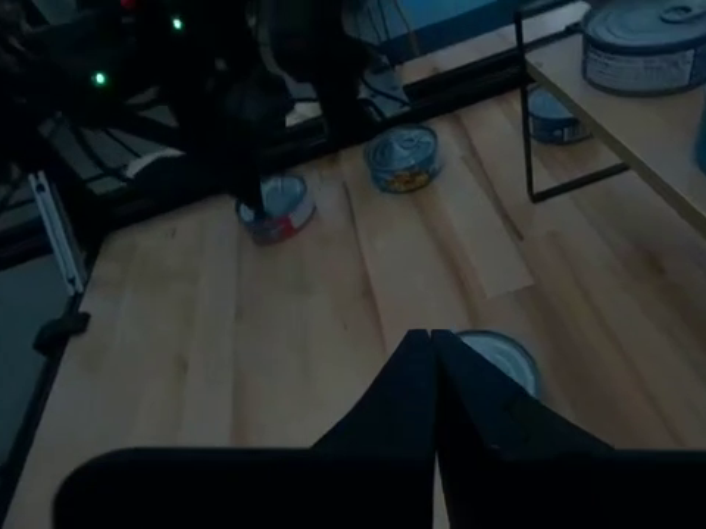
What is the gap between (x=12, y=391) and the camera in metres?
0.501

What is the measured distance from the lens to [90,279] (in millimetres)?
597

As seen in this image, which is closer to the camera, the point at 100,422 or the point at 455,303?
the point at 455,303

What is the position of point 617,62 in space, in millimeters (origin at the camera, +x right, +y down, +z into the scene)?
(160, -123, 278)

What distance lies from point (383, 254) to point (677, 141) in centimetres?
27.3

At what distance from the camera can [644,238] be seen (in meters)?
0.387

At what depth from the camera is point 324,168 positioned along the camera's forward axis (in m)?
0.611

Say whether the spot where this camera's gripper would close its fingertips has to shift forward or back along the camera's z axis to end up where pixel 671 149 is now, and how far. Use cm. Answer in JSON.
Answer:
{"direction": "forward", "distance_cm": 13.7}

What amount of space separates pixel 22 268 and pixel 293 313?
1.467ft

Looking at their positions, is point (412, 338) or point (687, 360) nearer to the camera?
point (412, 338)

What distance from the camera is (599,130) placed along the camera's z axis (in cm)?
28.1

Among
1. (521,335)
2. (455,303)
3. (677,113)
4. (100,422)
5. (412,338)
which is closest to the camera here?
(412,338)

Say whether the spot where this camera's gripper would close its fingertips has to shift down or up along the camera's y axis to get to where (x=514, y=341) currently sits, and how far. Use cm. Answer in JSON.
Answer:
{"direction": "down", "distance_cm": 3.5}

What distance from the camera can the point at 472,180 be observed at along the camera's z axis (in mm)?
506

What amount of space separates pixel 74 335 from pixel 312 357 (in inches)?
11.54

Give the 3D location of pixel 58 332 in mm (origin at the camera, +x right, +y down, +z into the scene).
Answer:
(-319, 74, 533)

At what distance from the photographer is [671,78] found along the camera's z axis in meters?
0.269

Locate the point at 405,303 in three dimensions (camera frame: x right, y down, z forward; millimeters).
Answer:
(47, 35, 420)

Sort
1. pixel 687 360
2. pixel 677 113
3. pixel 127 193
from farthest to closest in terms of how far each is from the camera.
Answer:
1. pixel 127 193
2. pixel 687 360
3. pixel 677 113

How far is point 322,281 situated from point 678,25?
1.116ft

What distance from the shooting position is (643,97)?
11.07 inches

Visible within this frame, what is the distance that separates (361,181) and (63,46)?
12.20 inches

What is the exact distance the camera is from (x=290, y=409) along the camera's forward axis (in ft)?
1.257

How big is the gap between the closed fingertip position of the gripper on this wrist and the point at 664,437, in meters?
0.264

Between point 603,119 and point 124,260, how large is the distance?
550 mm

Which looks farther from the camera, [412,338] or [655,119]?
[655,119]

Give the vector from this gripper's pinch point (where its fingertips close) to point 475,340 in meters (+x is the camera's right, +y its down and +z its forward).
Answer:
(0.071, 0.035, 0.229)
